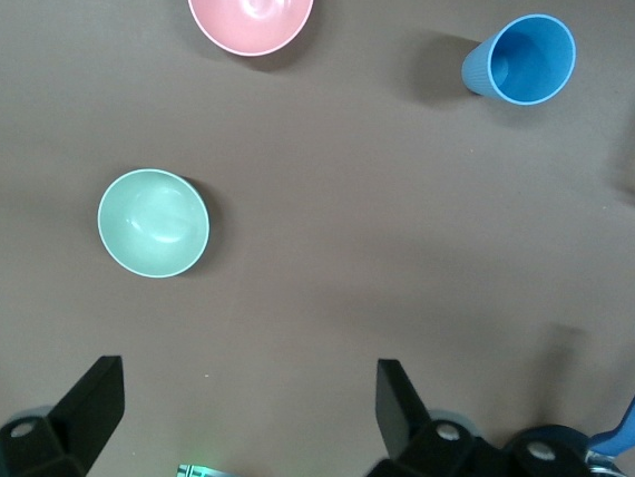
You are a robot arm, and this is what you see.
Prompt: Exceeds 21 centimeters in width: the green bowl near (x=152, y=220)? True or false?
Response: false

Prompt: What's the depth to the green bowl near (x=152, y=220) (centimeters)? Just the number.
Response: 56.6

